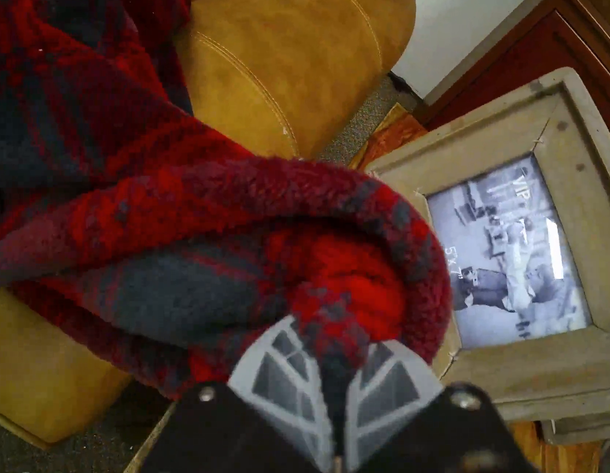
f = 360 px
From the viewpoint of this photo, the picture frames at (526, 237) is 30.4 centimeters away.
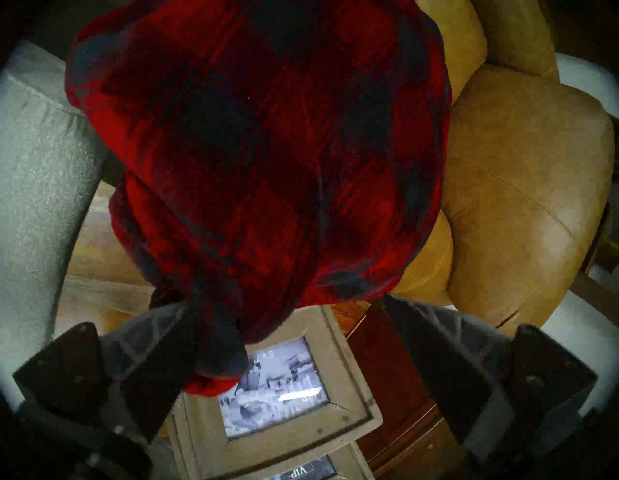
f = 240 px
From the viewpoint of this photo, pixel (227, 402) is 33.1 centimeters away.
